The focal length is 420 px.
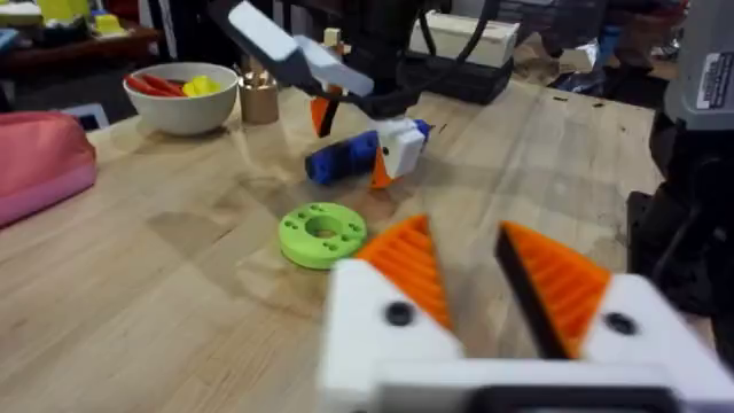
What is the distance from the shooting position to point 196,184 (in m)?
0.508

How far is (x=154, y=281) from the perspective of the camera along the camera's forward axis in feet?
1.233

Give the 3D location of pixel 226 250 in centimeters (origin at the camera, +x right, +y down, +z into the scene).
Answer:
(-13.6, 4.0, 41.4)

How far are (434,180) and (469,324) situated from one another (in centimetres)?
23.4

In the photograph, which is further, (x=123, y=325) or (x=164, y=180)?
(x=164, y=180)

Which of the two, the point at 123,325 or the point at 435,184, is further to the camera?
the point at 435,184

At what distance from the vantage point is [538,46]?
3.391 ft

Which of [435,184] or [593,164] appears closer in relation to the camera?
[435,184]

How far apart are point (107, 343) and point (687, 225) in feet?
1.675

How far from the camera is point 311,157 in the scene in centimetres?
51.2

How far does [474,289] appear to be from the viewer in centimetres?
39.4

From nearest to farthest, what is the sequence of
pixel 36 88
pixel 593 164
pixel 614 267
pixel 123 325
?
1. pixel 123 325
2. pixel 614 267
3. pixel 593 164
4. pixel 36 88

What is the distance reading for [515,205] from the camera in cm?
51.4

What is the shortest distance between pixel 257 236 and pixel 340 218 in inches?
3.47

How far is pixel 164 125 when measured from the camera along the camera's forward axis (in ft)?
1.870

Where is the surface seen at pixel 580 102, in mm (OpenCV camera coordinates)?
(433, -215, 833)

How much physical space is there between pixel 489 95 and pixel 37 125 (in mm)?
674

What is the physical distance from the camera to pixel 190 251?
16.12 inches

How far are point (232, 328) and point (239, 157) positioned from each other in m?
0.290

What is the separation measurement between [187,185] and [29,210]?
15.5 cm

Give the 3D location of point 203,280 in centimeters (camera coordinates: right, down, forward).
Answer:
(-14.6, 6.4, 38.1)

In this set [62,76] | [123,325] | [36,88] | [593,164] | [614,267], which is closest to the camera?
[123,325]

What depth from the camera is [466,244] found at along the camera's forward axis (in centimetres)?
44.7
